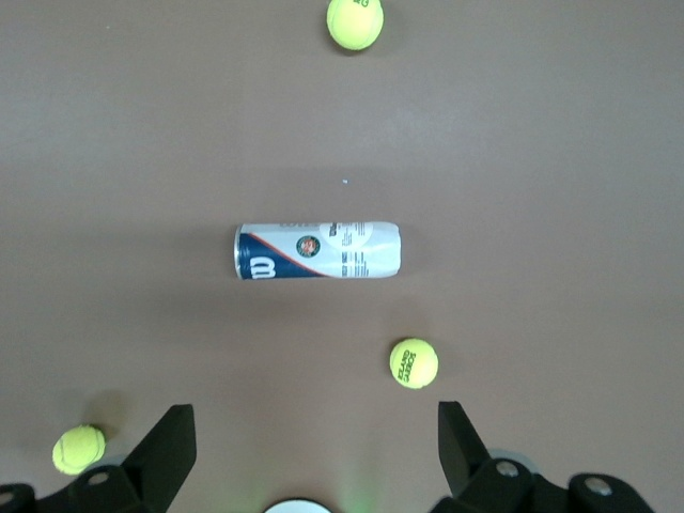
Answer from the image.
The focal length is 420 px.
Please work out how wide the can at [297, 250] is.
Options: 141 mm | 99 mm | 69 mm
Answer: 69 mm
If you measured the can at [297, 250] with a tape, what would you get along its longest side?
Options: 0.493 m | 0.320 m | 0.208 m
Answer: 0.208 m
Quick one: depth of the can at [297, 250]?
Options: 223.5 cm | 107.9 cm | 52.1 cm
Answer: 52.1 cm
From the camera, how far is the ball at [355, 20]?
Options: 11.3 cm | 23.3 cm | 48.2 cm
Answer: 48.2 cm
